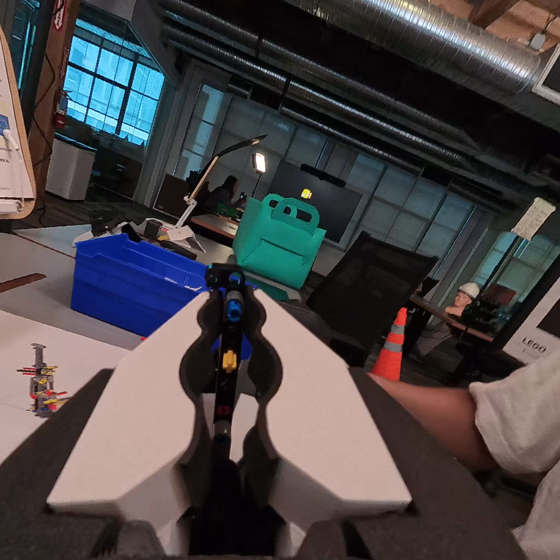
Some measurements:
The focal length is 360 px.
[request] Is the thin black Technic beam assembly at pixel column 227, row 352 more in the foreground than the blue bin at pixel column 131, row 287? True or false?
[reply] true
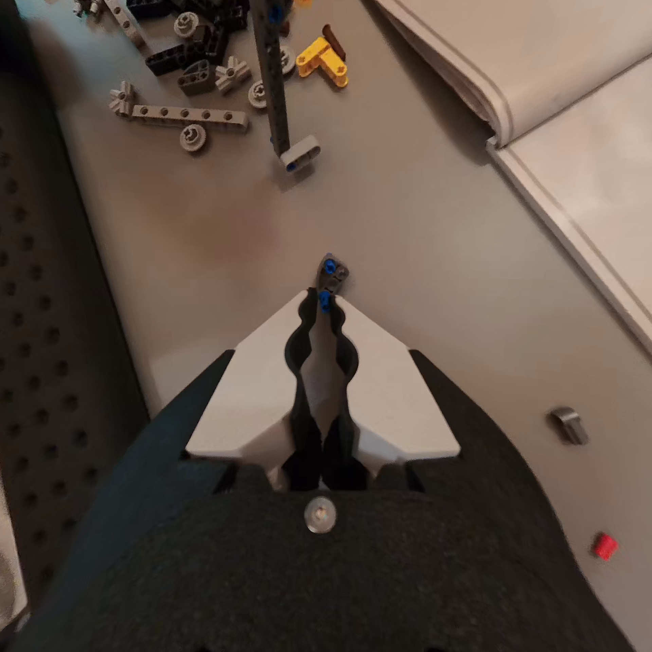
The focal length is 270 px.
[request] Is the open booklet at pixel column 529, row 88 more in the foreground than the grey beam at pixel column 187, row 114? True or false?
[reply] true
